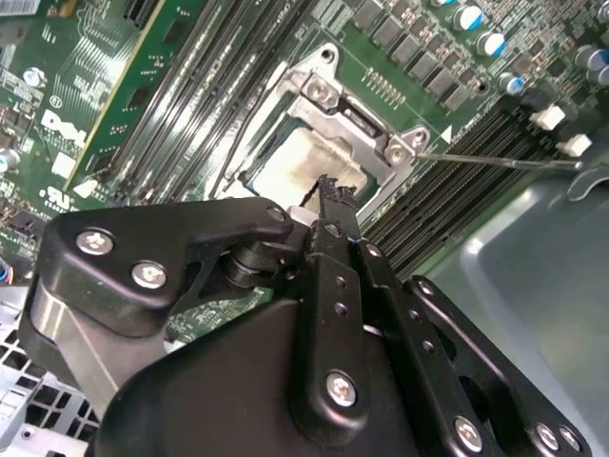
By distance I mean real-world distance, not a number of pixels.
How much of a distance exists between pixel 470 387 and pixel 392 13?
5.32 inches

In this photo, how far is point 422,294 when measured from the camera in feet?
0.369

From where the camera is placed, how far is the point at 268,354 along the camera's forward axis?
2.77 inches

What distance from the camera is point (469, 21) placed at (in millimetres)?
142

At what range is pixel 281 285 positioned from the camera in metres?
0.113

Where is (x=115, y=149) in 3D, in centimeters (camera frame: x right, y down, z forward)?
(-8.1, -3.4, 16.3)

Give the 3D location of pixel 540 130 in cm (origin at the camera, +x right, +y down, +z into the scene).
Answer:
(10.5, -4.2, 16.5)

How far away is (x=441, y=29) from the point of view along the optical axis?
150 mm

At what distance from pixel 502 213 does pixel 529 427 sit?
13.8cm

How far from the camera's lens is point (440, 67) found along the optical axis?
157 millimetres

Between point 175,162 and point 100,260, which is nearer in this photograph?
point 100,260

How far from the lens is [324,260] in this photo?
98 millimetres

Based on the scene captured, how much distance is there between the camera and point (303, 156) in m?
0.171

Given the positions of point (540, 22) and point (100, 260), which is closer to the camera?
point (100, 260)

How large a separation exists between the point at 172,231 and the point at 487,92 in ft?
0.487

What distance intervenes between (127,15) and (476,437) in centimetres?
16.7

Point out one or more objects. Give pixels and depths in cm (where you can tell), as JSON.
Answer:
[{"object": "thin wire locking lever", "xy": [502, 161]}, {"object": "cpu cover", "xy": [327, 96], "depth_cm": 16.0}]

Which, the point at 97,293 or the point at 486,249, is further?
the point at 486,249
